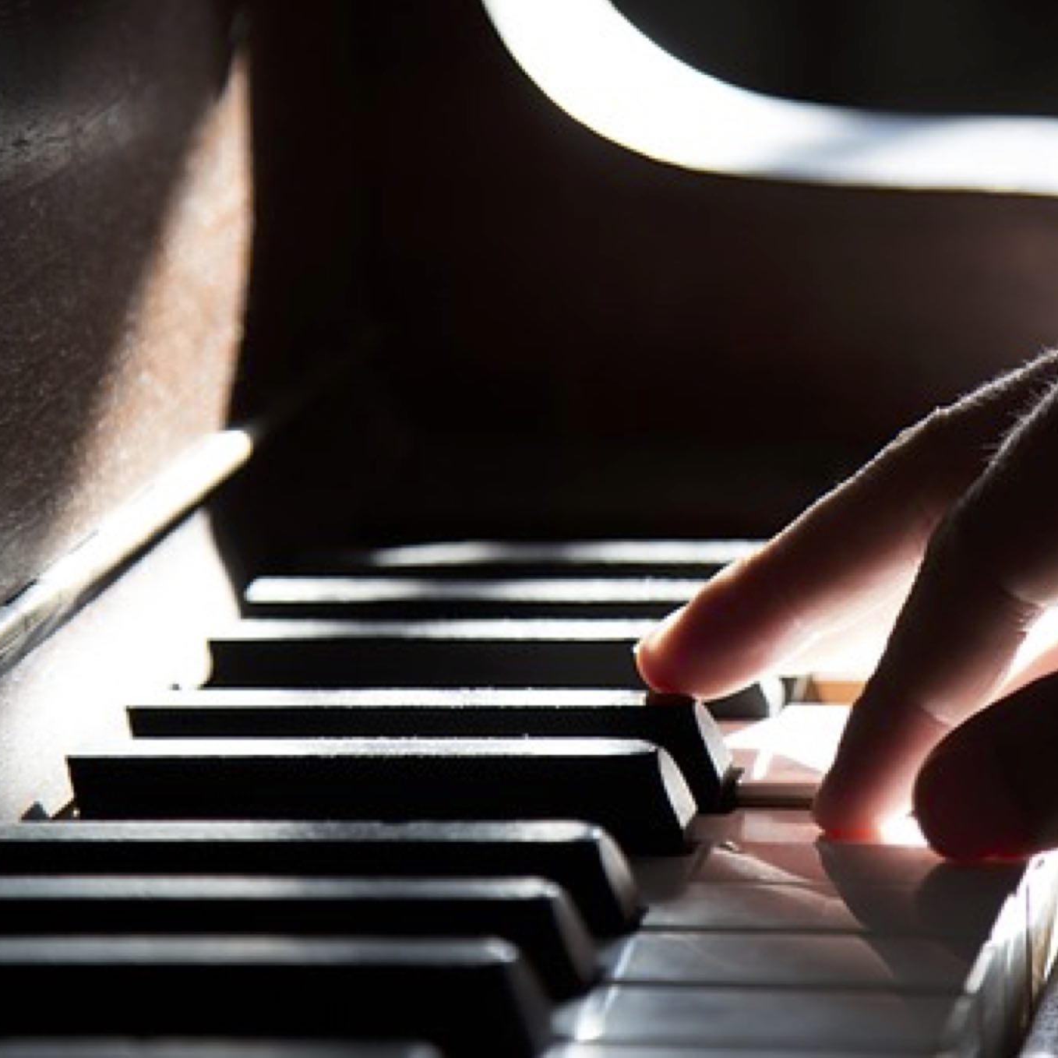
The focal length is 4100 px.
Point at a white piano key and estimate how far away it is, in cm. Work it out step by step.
Location: (788, 964)
Edges: (610, 960), (974, 968)
Size in the image = √((974 − 610)² + (968 − 960)²) = 364 px
Physical size ≈ 5.0 cm
Depth = focal length × physical size / size in the image = 4100 × 5.0 / 364 = 56.3 cm
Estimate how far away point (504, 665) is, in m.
0.680
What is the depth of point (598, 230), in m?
0.781
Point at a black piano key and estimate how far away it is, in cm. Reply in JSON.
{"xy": [267, 908], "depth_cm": 55.5}
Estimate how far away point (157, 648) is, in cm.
67.4
